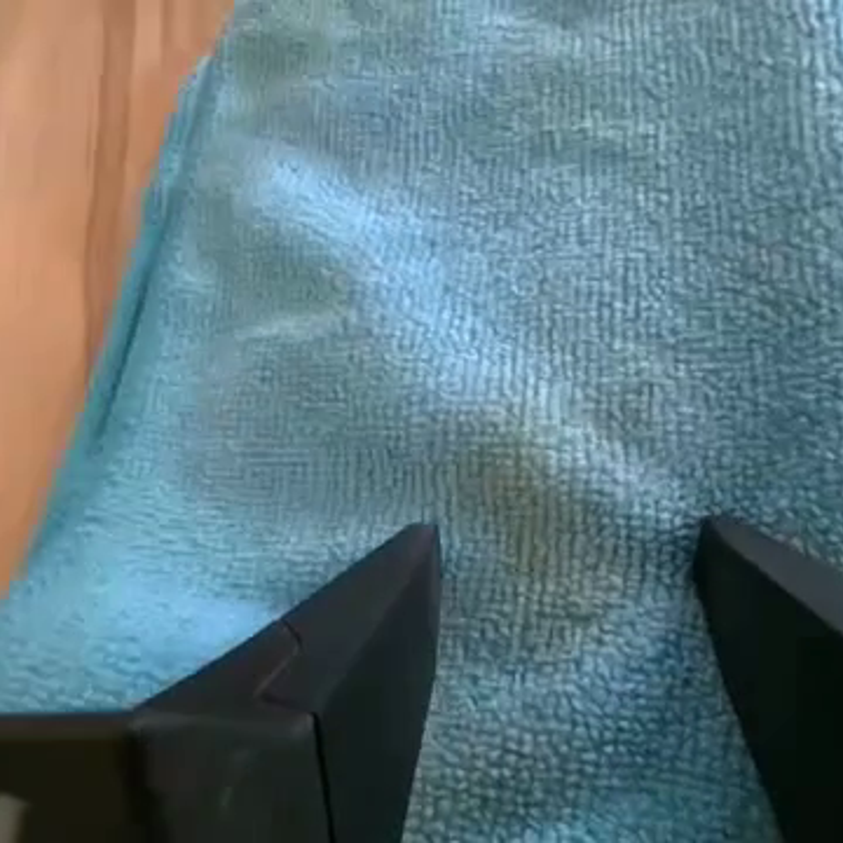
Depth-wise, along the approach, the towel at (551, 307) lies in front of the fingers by three centimetres.
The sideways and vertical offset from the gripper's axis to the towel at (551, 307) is zero centimetres to the left and three centimetres up.
